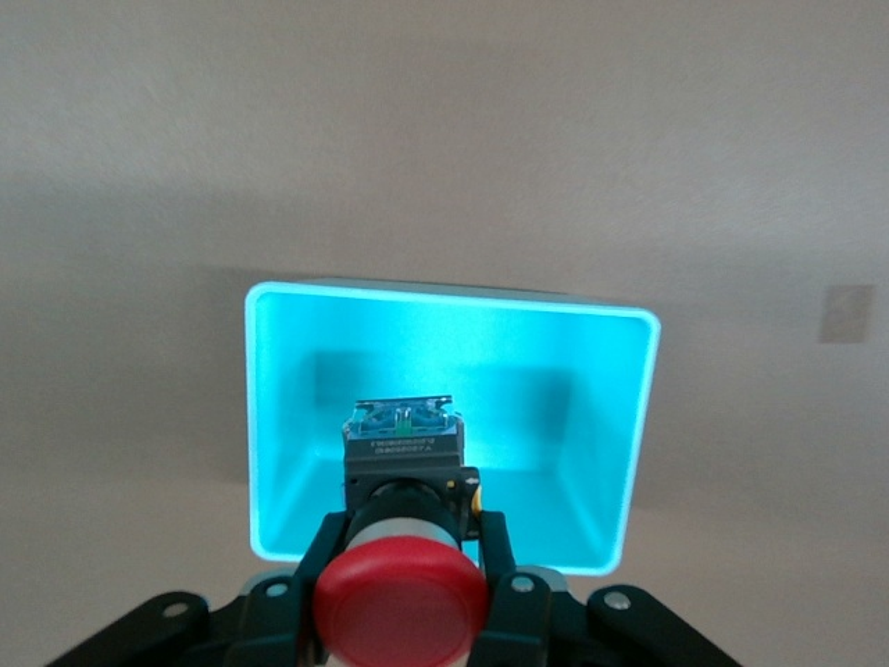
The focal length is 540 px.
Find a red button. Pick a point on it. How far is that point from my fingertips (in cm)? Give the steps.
Where the fingertips would meet: at (415, 543), depth: about 16.4 cm
Red button: at (399, 600), depth: about 10.8 cm
Ahead = object depth - fingertip depth = 10.8 - 16.4 = -5.6 cm
Right of the fingertips: about 0.0 cm
Down from the fingertips: about -1.0 cm
Distance = sqrt(ahead^2 + right^2 + down^2) = sqrt((-5.6)^2 + 0.0^2 + (-1.0)^2) = 5.7 cm
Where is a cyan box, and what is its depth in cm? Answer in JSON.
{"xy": [547, 374], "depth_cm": 26.4}
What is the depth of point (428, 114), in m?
0.24
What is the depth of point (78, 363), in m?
0.26
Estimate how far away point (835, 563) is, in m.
0.30
